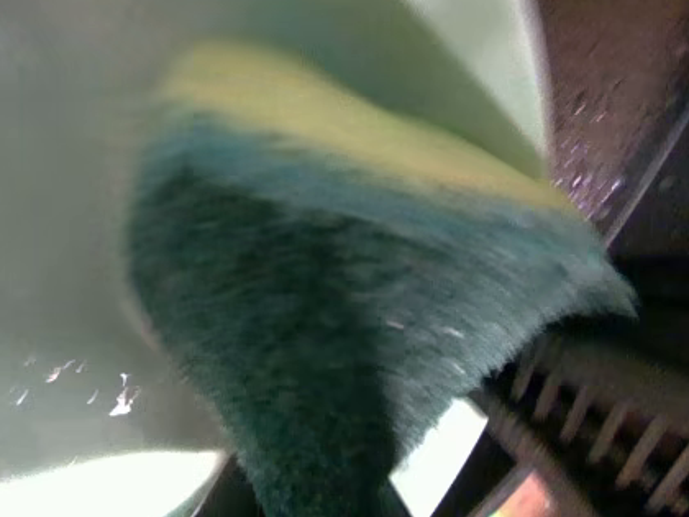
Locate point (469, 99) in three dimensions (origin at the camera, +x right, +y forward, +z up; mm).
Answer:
(22, 98, 29)

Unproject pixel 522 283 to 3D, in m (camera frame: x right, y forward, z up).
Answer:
(0.025, 0.078, -0.004)

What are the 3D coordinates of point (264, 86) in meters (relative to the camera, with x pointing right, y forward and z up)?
(-0.011, 0.069, 0.023)

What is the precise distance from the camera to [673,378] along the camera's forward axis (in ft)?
0.22

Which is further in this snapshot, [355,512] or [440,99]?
[440,99]

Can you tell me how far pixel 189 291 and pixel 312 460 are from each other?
0.03m

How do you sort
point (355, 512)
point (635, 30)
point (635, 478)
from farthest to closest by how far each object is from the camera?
point (635, 30)
point (635, 478)
point (355, 512)

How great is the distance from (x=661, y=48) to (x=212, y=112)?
0.354 feet

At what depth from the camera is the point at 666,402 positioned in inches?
2.72

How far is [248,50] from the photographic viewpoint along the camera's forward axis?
0.07 metres

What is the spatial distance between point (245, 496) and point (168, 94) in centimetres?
5.1

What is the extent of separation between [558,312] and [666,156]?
3.53 inches

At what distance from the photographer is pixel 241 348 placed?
70 millimetres

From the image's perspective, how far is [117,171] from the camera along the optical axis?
65mm

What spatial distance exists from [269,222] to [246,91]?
0.02 metres

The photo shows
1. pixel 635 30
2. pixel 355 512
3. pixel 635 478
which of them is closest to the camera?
pixel 355 512

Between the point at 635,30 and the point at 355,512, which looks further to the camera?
the point at 635,30

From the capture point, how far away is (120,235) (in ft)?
0.23

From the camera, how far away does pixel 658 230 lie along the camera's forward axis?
0.15m

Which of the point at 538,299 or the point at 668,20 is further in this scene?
the point at 668,20

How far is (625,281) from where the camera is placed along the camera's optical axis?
3.29 inches

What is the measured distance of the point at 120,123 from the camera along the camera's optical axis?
0.06m

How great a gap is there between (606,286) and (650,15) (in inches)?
2.70
